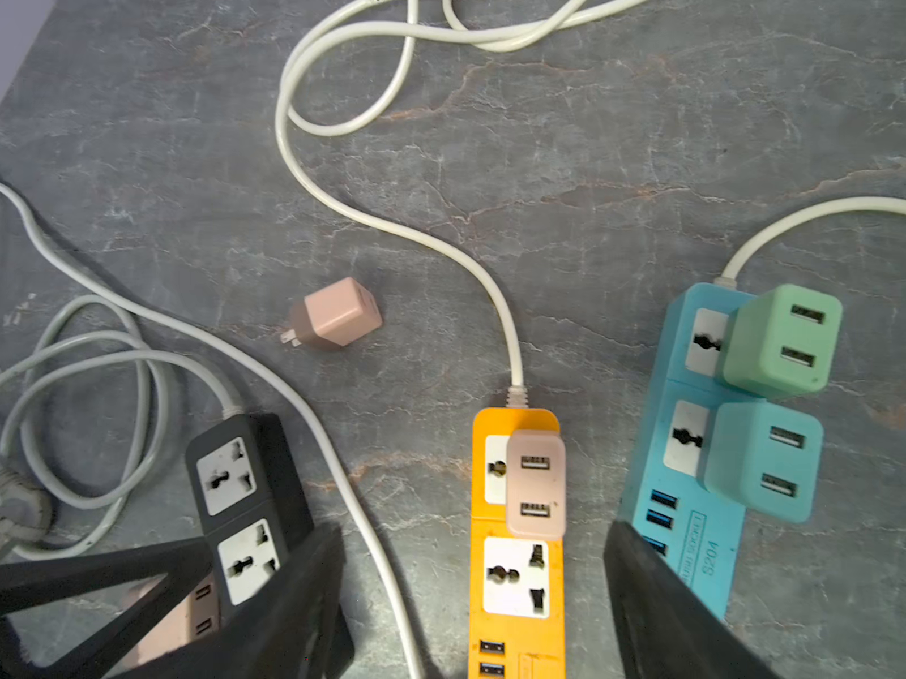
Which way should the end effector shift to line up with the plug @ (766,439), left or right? right
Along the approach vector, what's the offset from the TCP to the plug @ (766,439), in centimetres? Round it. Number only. 5
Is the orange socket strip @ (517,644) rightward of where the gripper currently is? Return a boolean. true
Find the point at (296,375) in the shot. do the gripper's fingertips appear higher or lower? lower
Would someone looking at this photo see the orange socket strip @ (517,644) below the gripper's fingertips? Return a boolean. true
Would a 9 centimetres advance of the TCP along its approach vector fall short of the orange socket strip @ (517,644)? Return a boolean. false
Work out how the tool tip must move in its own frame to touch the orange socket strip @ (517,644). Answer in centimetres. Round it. right 2, down 13, forward 4
